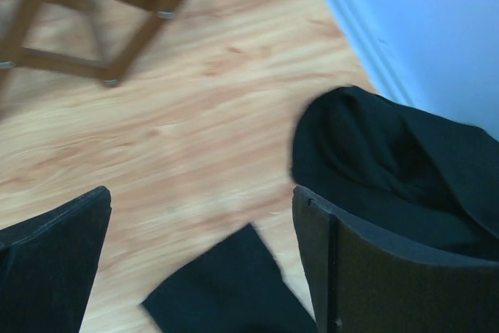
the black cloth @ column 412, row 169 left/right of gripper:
Right.
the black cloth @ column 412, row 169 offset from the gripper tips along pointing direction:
3.6 in.
